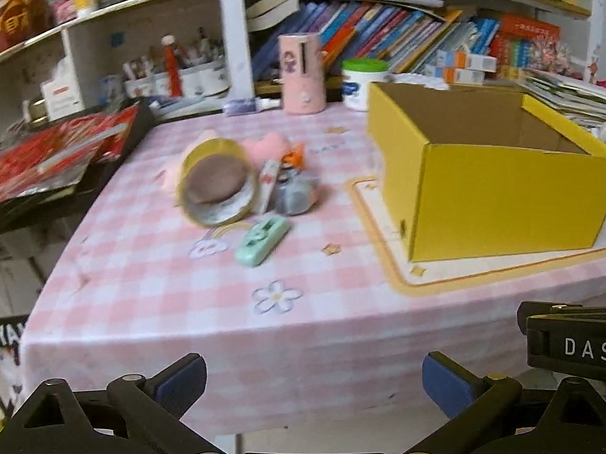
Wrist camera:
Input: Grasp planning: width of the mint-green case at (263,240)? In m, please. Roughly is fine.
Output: 0.03
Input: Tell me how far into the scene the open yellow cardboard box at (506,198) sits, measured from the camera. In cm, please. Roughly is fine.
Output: 28
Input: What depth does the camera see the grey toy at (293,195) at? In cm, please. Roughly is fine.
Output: 37
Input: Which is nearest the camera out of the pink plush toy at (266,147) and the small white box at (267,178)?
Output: small white box
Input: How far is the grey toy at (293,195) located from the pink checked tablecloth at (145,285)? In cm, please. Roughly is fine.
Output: 18
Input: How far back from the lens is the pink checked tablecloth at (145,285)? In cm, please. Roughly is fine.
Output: 32
